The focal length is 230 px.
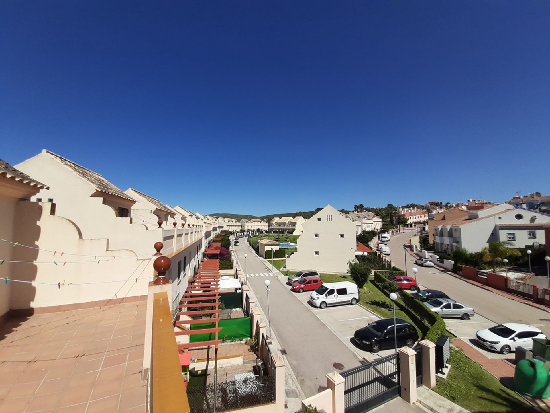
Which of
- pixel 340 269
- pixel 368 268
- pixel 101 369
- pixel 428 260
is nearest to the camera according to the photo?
pixel 101 369

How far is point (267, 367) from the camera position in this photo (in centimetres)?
849

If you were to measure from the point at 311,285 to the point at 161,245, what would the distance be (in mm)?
18895

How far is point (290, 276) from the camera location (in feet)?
82.6

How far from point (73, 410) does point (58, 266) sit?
12.5ft

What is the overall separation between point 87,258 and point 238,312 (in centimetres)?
1165

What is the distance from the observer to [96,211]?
780cm

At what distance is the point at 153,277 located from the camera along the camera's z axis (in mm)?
6457

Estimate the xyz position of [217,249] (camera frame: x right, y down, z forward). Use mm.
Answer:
(-7354, 5557, 29875)

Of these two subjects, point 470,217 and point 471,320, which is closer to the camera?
point 471,320

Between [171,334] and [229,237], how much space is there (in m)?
49.7

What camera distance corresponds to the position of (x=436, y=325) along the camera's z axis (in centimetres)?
1093

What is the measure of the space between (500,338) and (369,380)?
8.44 meters

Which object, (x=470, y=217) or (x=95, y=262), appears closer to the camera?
(x=95, y=262)

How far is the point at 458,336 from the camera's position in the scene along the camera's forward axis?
1305 centimetres

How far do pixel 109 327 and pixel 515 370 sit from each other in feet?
43.3

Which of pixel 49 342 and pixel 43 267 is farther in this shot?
pixel 43 267

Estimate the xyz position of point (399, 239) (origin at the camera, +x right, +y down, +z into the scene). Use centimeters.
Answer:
(3396, 910, 6366)

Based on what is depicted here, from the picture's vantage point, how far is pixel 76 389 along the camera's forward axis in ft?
10.9

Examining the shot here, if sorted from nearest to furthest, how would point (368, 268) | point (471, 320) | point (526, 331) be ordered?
point (526, 331), point (471, 320), point (368, 268)

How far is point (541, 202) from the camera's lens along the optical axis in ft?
160

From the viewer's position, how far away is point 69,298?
5641 mm

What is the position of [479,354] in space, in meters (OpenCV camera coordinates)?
(9.71, 7.04, 11.09)
